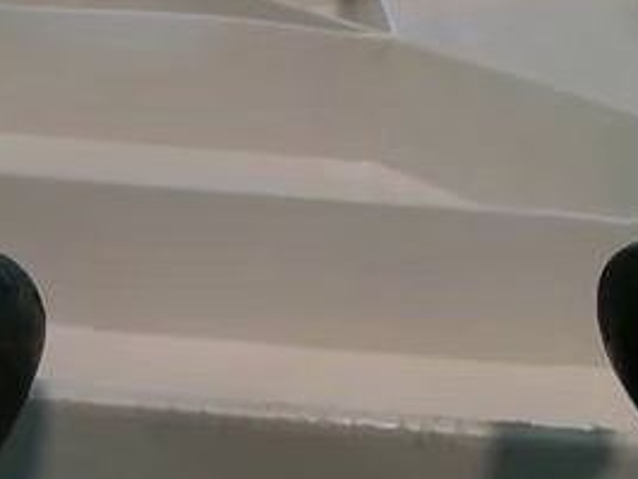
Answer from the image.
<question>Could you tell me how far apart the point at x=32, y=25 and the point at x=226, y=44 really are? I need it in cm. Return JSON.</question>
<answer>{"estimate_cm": 3.9}</answer>
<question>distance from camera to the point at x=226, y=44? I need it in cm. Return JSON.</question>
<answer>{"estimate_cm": 19.0}</answer>
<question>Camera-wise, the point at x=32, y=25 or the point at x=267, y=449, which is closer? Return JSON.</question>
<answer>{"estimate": "point at x=267, y=449"}</answer>
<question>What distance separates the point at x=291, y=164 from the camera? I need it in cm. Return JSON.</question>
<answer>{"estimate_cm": 20.1}</answer>
